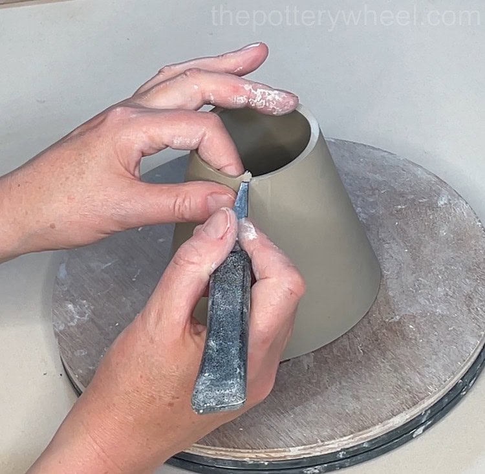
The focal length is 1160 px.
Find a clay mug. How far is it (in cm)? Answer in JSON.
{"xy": [300, 220], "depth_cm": 65.1}
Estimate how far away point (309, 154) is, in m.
0.644
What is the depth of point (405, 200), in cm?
77.2
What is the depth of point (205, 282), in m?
0.575
